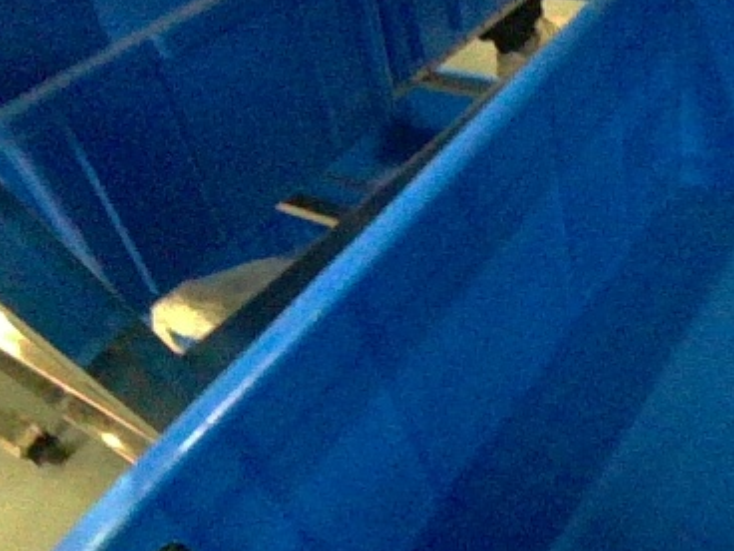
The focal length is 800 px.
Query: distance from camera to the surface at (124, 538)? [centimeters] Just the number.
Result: 24.5
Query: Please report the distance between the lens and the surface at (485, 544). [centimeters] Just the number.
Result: 36.9
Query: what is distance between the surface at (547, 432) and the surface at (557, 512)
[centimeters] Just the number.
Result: 4.6
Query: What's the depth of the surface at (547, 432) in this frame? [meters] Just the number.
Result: 0.404
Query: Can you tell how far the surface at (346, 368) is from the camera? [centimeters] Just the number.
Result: 30.0
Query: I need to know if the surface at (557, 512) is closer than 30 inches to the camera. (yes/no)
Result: Yes.
